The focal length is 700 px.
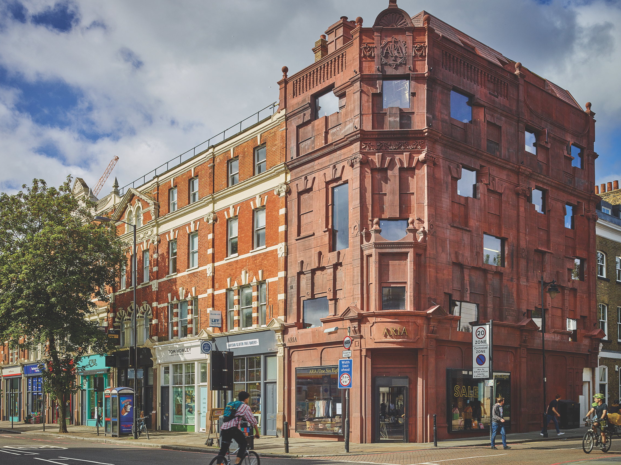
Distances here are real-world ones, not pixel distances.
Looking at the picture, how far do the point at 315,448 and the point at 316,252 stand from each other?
8.79 metres

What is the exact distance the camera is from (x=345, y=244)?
29.4 m

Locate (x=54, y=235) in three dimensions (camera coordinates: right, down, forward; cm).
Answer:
(-1426, 17, 3857)

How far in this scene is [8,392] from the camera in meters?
64.7

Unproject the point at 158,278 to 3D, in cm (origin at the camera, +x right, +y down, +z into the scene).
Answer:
(-932, 280, 4272)

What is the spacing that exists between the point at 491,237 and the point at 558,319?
670cm

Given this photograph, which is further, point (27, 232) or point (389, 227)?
point (27, 232)

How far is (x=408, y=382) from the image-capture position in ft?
88.9

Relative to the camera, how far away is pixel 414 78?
29.1 metres

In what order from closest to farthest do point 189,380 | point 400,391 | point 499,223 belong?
1. point 400,391
2. point 499,223
3. point 189,380

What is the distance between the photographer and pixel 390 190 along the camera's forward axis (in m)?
28.6

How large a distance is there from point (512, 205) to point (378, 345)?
10.8m

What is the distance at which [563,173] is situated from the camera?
3648cm

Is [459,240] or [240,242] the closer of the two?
[459,240]

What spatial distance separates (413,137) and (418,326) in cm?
772

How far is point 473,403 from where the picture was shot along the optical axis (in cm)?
2916

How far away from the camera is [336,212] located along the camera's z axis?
30132 mm

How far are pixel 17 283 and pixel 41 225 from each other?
4636 mm

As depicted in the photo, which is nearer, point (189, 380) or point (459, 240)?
point (459, 240)

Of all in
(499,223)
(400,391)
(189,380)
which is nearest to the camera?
(400,391)

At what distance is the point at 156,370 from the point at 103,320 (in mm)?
10240

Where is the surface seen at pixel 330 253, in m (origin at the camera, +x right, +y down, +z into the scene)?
(0.84, 0.88, 29.75)

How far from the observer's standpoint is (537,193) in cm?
3506
